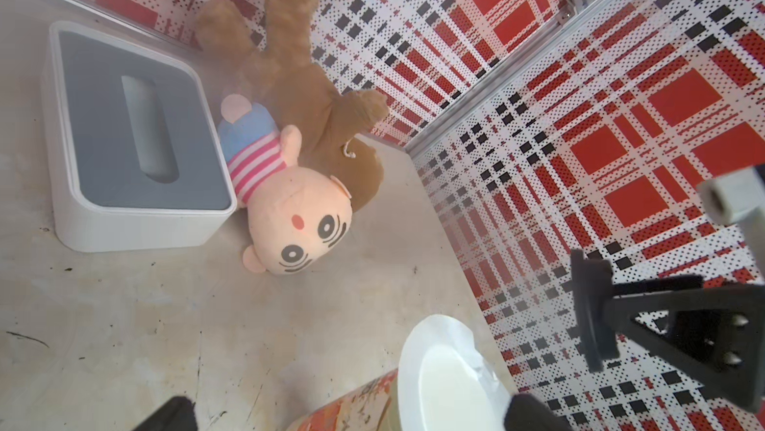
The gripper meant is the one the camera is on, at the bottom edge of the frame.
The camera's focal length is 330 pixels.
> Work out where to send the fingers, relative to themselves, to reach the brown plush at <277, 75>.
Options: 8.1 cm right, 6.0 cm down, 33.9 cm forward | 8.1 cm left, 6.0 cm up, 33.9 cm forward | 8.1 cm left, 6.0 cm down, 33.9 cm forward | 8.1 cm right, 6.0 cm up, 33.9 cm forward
8.1 cm left, 6.0 cm up, 33.9 cm forward
